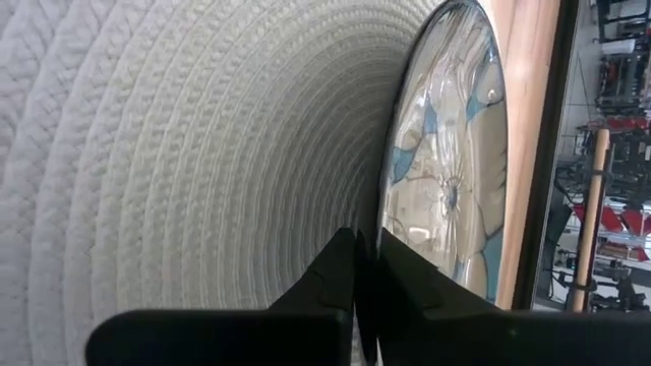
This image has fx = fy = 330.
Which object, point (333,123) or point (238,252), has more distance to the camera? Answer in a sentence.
Point (333,123) is the farther one.
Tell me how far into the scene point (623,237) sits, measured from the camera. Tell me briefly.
Somewhere near 92 inches.
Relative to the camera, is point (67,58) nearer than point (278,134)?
Yes
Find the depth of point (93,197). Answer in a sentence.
It's roughly 3 inches from the lens.
